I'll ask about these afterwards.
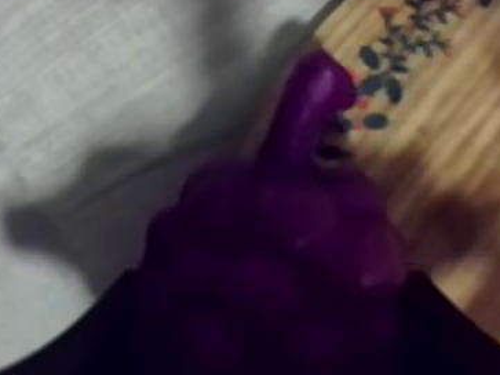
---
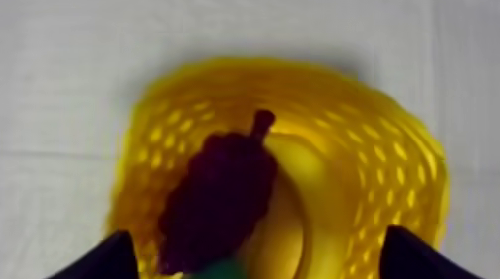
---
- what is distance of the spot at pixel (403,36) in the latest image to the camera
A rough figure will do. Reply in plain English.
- 303 mm or so.
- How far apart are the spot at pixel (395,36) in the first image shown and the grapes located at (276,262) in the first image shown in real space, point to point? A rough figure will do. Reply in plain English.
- 80 mm
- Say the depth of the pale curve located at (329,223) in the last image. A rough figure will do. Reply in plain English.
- It's 260 mm away.
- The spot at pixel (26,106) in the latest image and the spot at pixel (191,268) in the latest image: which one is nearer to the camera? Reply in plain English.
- The spot at pixel (191,268) in the latest image is closer.
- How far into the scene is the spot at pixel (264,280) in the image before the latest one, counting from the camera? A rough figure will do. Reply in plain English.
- It's roughly 100 mm from the lens.
